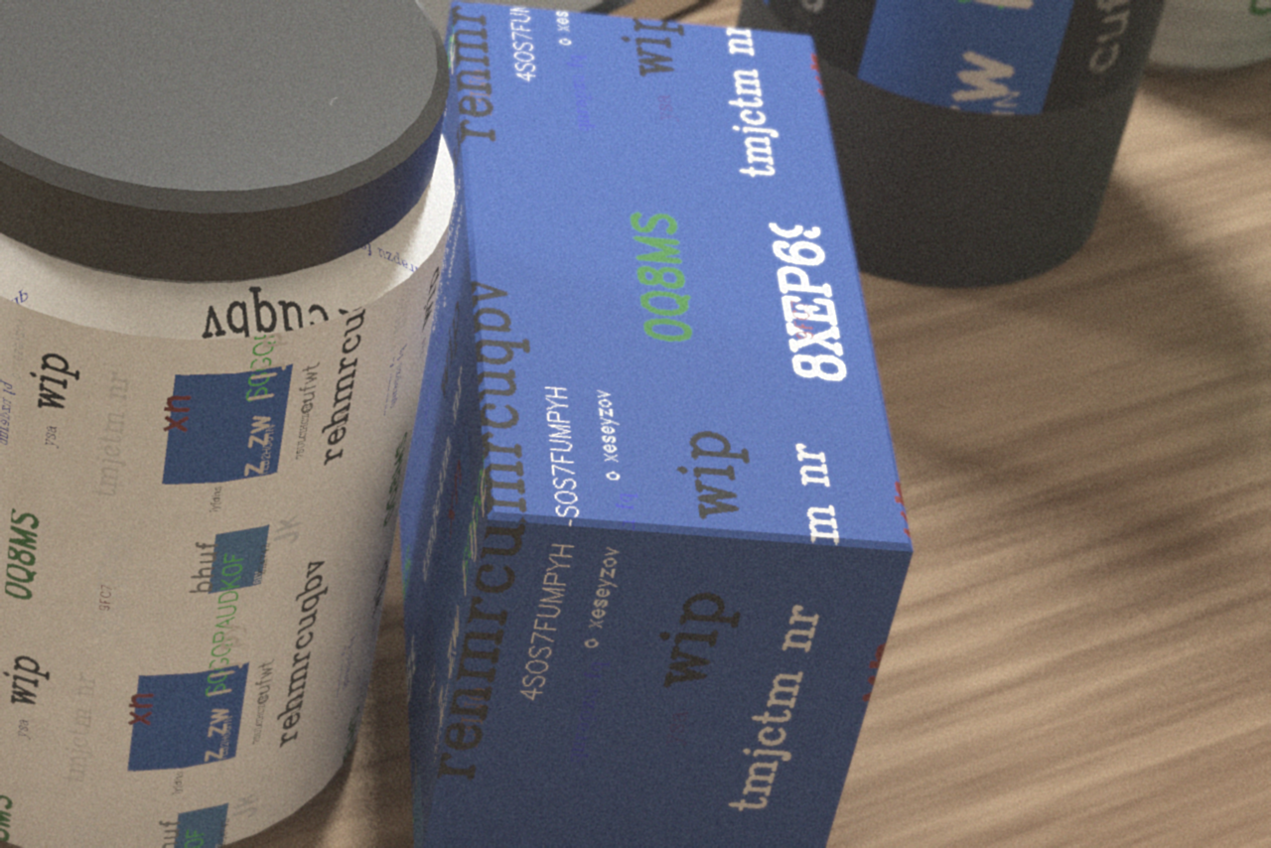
the box near <642, 448> depth:
0.523 meters
pixel <552, 498> distance to camera:
0.511 meters
range to pixel <428, 395>:
0.588 meters
pixel <228, 64> to the box near <642, 448> dist:
0.081 meters
range to pixel <758, 463>:
0.524 meters
pixel <413, 534> or pixel <228, 64> in front:
pixel <228, 64>
estimated depth of pixel <880, 460>:
0.529 meters
